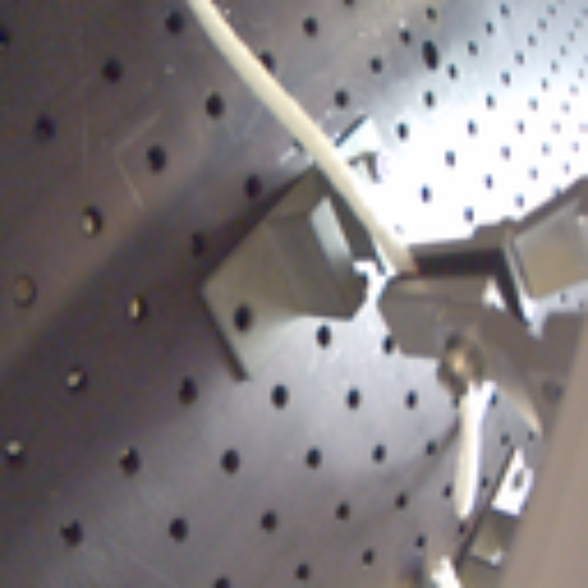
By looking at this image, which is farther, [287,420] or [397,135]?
[397,135]

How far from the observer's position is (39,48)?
0.117 metres

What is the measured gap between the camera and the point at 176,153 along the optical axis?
14.3cm

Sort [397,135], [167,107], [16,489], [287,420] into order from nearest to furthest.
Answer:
[16,489]
[167,107]
[287,420]
[397,135]

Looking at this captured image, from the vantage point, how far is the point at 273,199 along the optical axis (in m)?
0.164

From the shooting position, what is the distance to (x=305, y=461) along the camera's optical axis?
175 mm

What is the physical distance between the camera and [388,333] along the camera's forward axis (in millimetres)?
197

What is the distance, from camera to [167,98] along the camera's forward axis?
0.462ft

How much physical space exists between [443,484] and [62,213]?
0.625 ft

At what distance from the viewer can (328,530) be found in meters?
0.181

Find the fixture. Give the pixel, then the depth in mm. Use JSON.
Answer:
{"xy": [291, 282], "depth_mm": 164}

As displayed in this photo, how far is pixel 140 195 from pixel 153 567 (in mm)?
88

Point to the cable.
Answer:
(282,107)

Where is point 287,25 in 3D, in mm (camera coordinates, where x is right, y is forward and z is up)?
(-4, 166, 75)

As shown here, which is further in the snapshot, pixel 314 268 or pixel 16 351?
pixel 314 268

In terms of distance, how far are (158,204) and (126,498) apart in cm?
6.8

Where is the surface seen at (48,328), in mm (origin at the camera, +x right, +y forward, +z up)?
(-70, 122, -6)

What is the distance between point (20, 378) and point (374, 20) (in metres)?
0.168

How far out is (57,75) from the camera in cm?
12.1
